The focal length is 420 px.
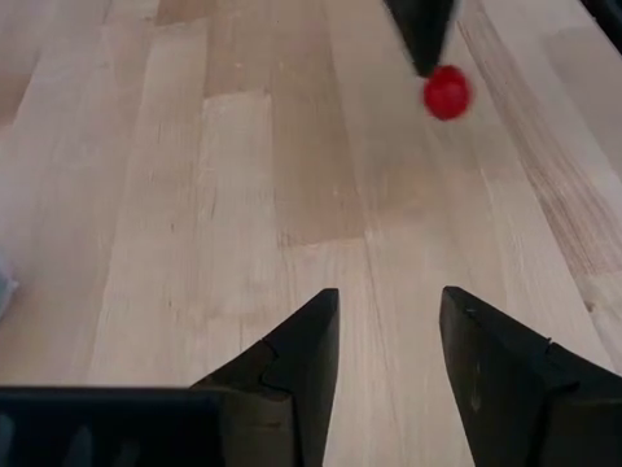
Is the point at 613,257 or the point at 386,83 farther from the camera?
the point at 386,83

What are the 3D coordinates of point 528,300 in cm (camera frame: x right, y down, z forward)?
(10.1, 3.1, 18.7)

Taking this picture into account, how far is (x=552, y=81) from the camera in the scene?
0.847 ft

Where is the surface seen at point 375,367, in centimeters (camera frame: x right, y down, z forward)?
(2.9, 5.9, 18.3)

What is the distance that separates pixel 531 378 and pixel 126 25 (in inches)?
15.93

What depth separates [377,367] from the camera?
18.3 centimetres

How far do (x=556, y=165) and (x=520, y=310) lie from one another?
3.66 inches

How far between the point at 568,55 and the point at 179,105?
0.876 ft

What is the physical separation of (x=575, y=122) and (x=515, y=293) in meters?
0.123

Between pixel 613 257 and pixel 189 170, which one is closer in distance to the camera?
pixel 613 257

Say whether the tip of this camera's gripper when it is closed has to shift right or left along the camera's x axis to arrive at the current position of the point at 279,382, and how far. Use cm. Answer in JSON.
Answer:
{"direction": "left", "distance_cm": 2.4}

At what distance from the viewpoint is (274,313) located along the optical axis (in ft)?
0.672

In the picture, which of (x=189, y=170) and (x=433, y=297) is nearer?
(x=433, y=297)

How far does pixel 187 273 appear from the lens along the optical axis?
8.84 inches

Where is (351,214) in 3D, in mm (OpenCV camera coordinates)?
(23, -10, 228)

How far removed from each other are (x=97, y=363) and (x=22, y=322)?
53mm

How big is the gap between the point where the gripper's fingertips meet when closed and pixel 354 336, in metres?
0.088

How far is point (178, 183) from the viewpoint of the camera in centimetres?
25.9

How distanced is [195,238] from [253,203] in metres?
0.037

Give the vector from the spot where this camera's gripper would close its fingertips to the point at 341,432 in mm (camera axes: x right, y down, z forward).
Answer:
(-6, 62, 64)

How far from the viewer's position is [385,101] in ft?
0.885

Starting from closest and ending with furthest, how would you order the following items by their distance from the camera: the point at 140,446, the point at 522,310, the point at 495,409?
the point at 140,446
the point at 495,409
the point at 522,310

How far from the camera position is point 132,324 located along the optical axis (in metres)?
0.214

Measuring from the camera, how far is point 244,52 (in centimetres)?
31.9

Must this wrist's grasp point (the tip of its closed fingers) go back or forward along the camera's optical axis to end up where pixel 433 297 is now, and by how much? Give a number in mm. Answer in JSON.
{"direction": "forward", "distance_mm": 88}

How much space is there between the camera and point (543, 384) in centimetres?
5.8

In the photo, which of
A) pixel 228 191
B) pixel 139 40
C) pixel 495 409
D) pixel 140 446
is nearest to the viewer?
pixel 140 446
